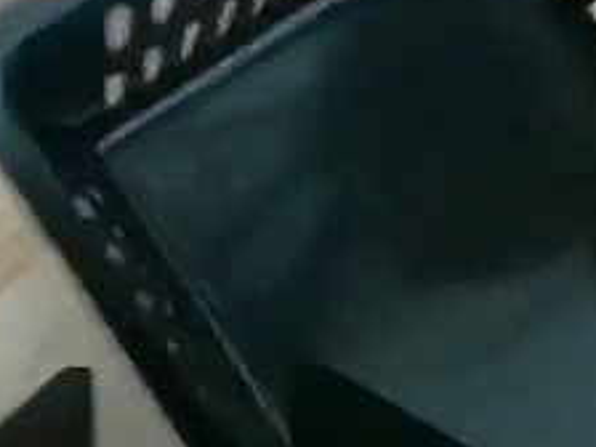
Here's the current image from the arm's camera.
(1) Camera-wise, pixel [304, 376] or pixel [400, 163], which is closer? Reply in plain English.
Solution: Of pixel [304, 376] and pixel [400, 163], the shallower in depth is pixel [304, 376].
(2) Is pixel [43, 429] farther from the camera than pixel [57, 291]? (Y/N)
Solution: N.
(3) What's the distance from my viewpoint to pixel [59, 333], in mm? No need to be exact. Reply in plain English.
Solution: Pixel [59, 333] appears at a camera distance of 145 mm.
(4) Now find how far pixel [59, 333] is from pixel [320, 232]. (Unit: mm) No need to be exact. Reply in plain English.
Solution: distance from pixel [320, 232] to pixel [59, 333] is roughly 50 mm
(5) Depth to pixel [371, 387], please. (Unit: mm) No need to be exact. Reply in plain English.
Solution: The camera's distance to pixel [371, 387] comes out to 163 mm.
